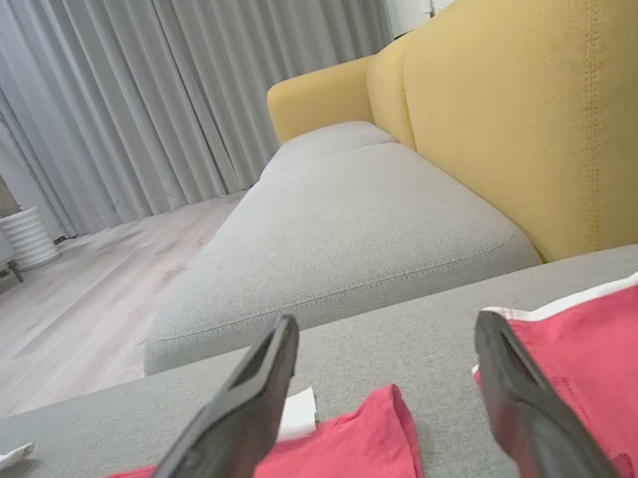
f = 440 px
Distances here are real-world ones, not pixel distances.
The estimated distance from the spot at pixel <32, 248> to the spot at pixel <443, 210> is 125.0 inches.
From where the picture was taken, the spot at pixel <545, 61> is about 19.3 inches away.
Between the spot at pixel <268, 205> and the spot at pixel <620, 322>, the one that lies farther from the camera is the spot at pixel <268, 205>.
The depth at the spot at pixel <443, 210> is 25.9 inches.
